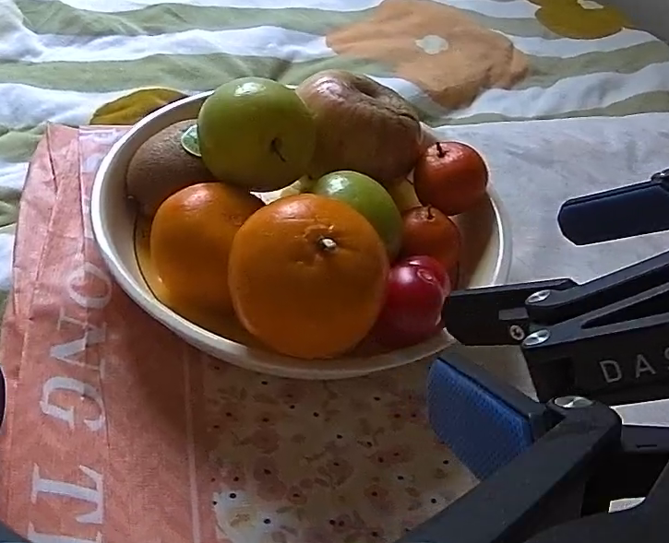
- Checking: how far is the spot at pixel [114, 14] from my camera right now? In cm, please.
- 86.9cm
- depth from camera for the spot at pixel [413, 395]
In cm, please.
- 29.4cm
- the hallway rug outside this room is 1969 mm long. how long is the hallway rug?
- 1969 mm
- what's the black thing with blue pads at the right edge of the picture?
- a robot gripper
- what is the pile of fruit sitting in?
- the fruit is sitting in a white bowl.
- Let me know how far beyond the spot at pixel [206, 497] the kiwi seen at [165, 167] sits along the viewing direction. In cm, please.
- 7.3cm
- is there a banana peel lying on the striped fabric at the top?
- no, there isn't
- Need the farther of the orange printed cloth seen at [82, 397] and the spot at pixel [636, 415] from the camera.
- the spot at pixel [636, 415]
